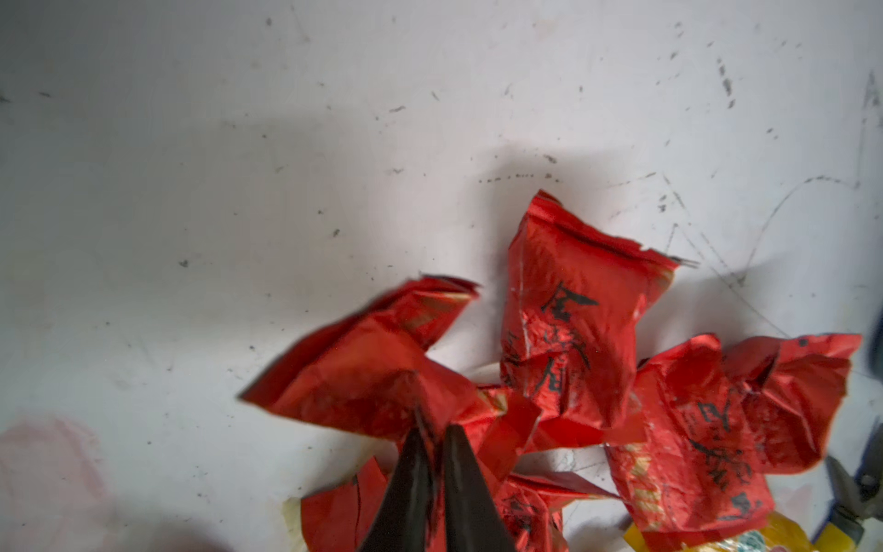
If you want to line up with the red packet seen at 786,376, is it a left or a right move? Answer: Right.
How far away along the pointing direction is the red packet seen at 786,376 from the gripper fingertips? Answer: Around 1.4in.
